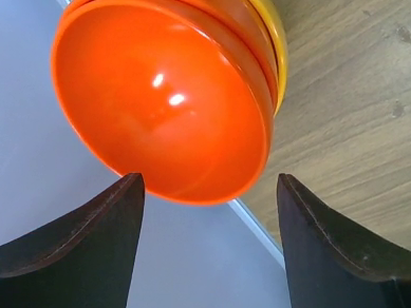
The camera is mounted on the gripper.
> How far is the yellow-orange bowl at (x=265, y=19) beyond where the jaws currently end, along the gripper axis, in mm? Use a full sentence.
The fingertips would draw even with the yellow-orange bowl at (x=265, y=19) after a forward move of 79 millimeters.
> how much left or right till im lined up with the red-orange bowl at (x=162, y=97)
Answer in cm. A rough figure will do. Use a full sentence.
The left/right displacement of the red-orange bowl at (x=162, y=97) relative to the tool tip is 3 centimeters left.
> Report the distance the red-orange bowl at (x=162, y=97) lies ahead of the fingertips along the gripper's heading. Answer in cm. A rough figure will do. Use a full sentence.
The approach depth from the fingertips to the red-orange bowl at (x=162, y=97) is about 7 centimeters.
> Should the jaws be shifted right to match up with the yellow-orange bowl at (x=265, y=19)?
Yes
